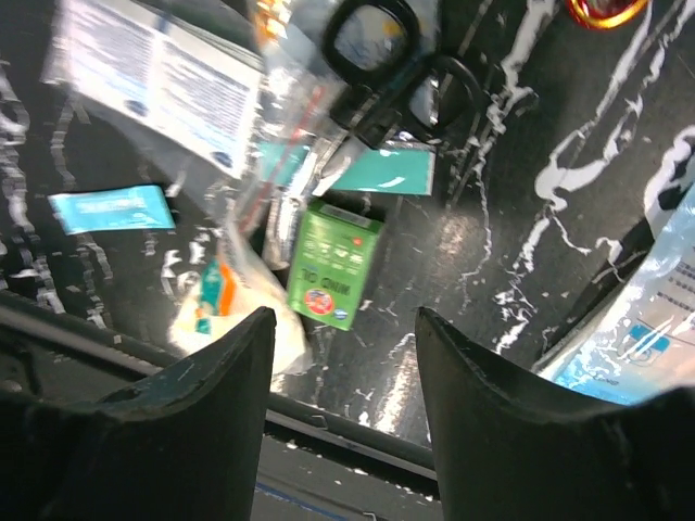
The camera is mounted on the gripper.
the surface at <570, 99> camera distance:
16 centimeters
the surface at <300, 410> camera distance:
29 centimeters
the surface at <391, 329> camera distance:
23 centimeters
